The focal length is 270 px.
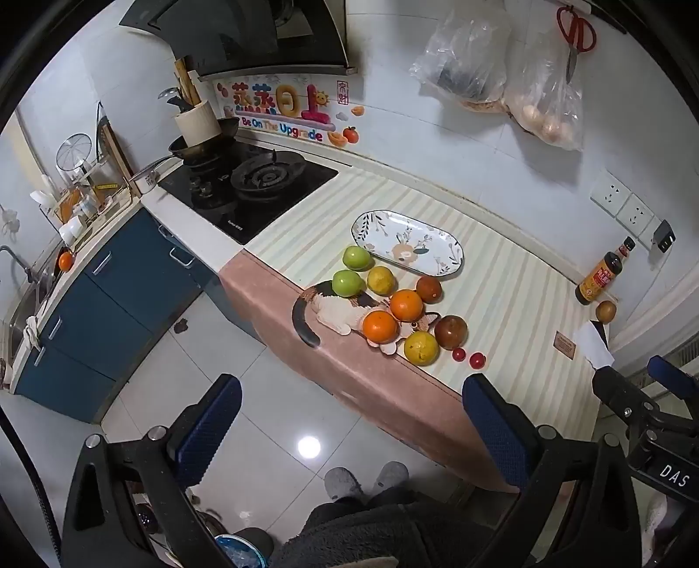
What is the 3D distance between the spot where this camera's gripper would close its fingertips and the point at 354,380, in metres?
0.381

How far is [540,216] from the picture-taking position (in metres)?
0.564

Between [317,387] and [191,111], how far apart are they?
130.4 centimetres

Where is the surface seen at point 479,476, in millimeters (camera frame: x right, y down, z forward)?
(287, 404, 458)

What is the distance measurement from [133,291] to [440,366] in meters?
1.377

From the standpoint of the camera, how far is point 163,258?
111.2 cm

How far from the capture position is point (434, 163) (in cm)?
66.9

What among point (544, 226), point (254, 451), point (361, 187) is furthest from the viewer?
point (254, 451)

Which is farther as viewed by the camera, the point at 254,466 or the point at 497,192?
the point at 254,466

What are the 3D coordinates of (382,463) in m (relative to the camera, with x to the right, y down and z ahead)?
(0.137, 0.746, 1.033)

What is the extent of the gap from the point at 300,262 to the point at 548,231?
66.6 centimetres

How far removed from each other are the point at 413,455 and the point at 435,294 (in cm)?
89.9

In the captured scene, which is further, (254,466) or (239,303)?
(254,466)

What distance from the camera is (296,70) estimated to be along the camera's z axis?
0.548 metres

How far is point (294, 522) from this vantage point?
869 mm

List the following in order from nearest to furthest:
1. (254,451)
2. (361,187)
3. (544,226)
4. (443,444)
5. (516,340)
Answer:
(443,444)
(516,340)
(544,226)
(361,187)
(254,451)

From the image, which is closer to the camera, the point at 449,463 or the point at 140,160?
the point at 449,463

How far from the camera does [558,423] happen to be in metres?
0.404

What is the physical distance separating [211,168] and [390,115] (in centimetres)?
69.2

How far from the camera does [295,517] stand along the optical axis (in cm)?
88.4

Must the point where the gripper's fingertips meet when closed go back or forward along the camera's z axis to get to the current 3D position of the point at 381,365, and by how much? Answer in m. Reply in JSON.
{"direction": "forward", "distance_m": 0.362}

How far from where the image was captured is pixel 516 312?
548 mm

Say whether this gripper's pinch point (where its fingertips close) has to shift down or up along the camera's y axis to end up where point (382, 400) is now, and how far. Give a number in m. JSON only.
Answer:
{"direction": "down", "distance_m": 0.158}

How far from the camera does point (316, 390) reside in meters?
1.209

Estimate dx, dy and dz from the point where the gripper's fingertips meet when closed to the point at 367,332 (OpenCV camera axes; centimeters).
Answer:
(2.9, 3.1, 36.6)

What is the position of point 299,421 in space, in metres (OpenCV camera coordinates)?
(-0.240, 0.574, 1.134)

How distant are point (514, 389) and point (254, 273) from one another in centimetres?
63.1
